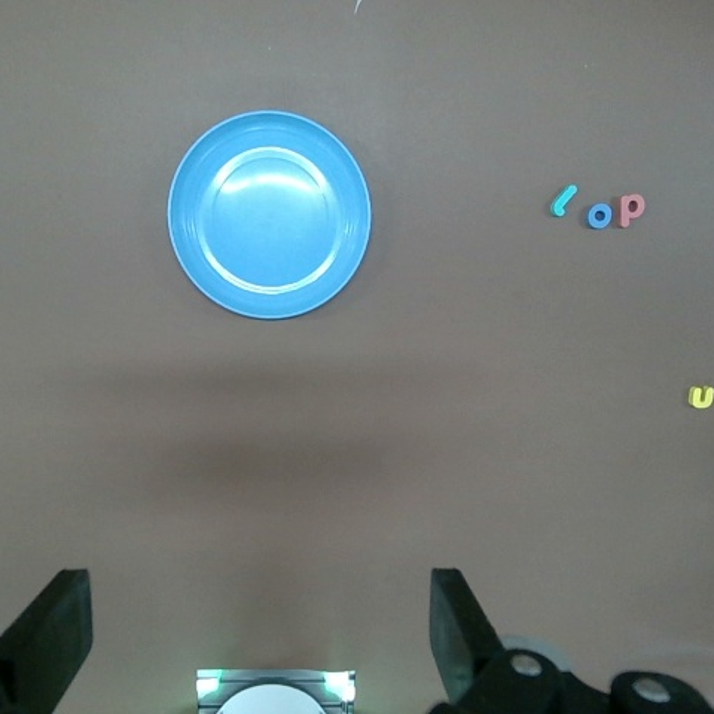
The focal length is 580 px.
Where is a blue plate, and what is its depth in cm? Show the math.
Location: (269, 200)
Endpoints: (269, 112), (269, 317)
Span in pixels = 317 - 112 = 205 px
Real span ≈ 19.6 cm
Distance from the camera = focal length * real span / span in pixels = 580 * 19.6 / 205 = 55.5 cm
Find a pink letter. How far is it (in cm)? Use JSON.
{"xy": [626, 201], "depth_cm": 59.1}
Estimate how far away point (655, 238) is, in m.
0.607
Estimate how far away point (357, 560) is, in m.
0.673
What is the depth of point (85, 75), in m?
0.549
